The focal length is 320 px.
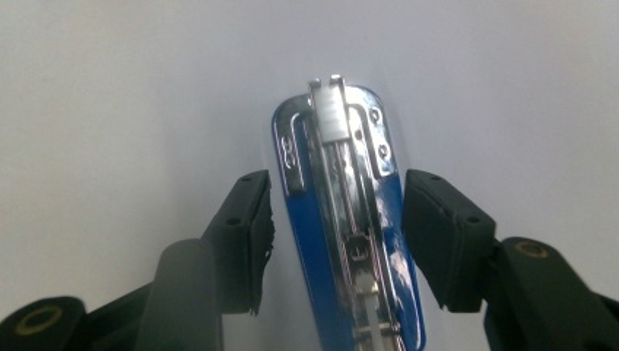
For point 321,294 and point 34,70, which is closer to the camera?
point 321,294

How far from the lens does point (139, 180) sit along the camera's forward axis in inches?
6.67

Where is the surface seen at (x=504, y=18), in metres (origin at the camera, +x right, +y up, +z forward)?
(0.106, 0.085, 0.171)

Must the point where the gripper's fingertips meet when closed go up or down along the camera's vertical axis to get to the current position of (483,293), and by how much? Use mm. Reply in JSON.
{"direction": "down", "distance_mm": 20}

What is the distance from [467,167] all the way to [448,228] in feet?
0.341

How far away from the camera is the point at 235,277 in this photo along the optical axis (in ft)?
0.243

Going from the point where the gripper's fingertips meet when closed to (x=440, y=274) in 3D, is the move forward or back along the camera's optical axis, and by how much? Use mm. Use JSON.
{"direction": "back", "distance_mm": 34}

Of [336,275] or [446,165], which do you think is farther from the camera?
[446,165]

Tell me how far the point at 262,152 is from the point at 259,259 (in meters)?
0.095

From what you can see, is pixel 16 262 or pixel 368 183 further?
pixel 16 262

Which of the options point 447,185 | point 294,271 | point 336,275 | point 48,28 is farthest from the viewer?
point 48,28

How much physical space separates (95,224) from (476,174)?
0.661 feet

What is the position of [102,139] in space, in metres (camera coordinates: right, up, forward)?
(-0.113, 0.019, 0.173)

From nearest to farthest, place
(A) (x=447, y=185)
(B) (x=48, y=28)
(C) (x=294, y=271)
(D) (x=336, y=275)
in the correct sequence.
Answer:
(A) (x=447, y=185) → (D) (x=336, y=275) → (C) (x=294, y=271) → (B) (x=48, y=28)

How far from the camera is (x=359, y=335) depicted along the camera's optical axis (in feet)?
0.412

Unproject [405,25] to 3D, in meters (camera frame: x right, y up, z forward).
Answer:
(0.053, 0.082, 0.173)

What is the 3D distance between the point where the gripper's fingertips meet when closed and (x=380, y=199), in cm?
3.7

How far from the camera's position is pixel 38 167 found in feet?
0.565

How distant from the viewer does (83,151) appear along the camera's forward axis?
17.2 centimetres

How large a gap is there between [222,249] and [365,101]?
0.351 feet

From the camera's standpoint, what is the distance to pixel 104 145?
17.2 centimetres

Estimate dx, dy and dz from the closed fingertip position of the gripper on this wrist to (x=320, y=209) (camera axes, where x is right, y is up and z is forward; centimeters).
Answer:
(-0.4, -0.9, 2.9)

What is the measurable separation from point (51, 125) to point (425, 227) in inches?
7.88

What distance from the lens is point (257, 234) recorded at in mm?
78

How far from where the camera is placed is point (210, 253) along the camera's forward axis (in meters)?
0.066

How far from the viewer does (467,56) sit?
170 millimetres

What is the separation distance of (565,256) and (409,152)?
9.2 cm
